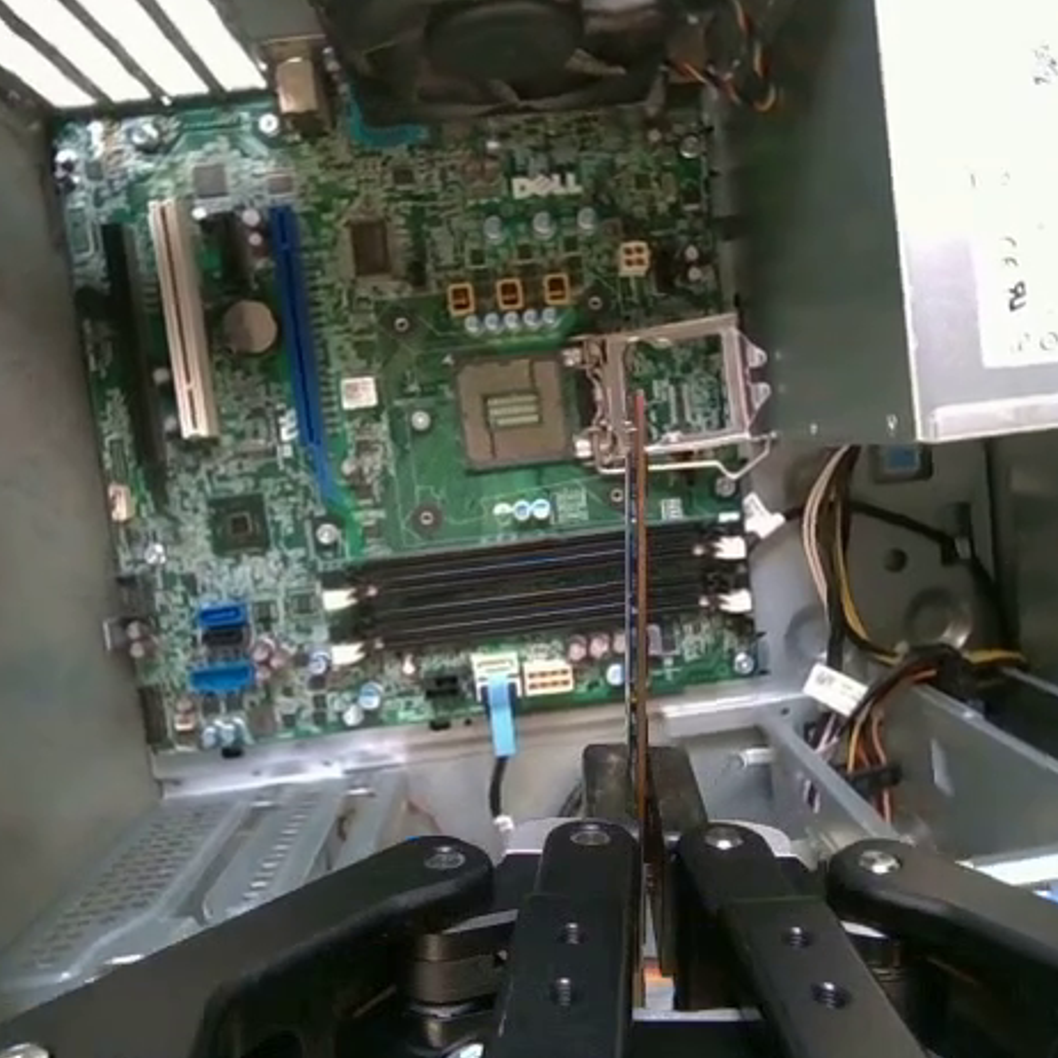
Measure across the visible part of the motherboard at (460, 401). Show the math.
Physical size ≈ 24.9 cm
Endpoints: (102, 442), (755, 368)
Size in the image = √((755 − 102)² + (442 − 368)²) = 657 px
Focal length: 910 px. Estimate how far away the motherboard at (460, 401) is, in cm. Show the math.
Depth = focal length × physical size ÷ size in the image = 910 × 24.9 ÷ 657 = 34.5 cm
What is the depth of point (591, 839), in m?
0.120
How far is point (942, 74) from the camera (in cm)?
21.1
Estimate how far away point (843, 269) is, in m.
0.252
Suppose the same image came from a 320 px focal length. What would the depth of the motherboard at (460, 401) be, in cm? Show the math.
Depth = focal length × physical size ÷ size in the image = 320 × 24.9 ÷ 657 = 12.1 cm
